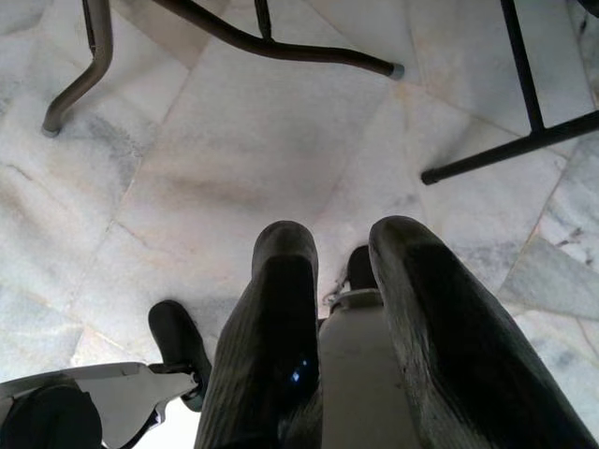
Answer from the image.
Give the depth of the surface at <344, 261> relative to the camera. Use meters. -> 0.649
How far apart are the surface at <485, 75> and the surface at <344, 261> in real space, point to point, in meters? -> 0.401
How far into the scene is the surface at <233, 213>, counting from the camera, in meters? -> 0.658
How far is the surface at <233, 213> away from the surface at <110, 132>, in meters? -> 0.270
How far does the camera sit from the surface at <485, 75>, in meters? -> 0.642
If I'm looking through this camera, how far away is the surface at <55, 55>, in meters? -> 0.695
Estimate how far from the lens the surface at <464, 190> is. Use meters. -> 0.640
